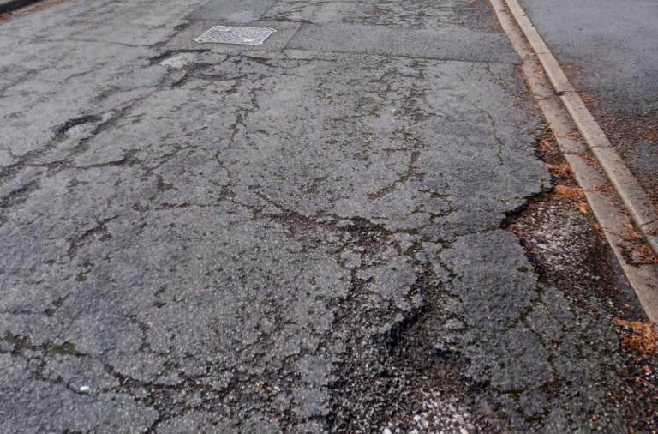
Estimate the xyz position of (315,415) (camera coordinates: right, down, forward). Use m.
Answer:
(-0.05, 0.82, 2.10)

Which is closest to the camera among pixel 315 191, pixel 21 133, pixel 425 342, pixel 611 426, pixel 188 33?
pixel 611 426

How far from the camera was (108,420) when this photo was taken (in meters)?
2.08

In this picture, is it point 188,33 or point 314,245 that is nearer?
point 314,245

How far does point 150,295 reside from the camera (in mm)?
2695

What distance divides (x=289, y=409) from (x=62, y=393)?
0.99 m

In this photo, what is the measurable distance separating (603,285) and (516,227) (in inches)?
24.6

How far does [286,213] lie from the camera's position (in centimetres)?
338

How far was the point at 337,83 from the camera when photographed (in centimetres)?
555

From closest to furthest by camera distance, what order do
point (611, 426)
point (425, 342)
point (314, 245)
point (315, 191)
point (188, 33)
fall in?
point (611, 426)
point (425, 342)
point (314, 245)
point (315, 191)
point (188, 33)

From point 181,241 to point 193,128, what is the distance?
1.72m

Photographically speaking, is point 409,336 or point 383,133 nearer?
point 409,336

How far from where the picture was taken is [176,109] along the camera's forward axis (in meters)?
4.86

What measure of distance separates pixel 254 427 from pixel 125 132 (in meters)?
3.19

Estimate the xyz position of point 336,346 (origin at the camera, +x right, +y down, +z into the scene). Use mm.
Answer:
(35, 616, 2402)

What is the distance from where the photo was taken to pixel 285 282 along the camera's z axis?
2.79 metres

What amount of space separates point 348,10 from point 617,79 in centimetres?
443

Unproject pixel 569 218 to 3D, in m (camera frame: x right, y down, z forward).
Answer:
(1.60, 0.01, 3.37)

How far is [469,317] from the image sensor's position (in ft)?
8.43

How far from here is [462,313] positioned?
2594 mm

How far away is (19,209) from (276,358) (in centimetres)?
222

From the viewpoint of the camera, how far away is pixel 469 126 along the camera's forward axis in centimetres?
460
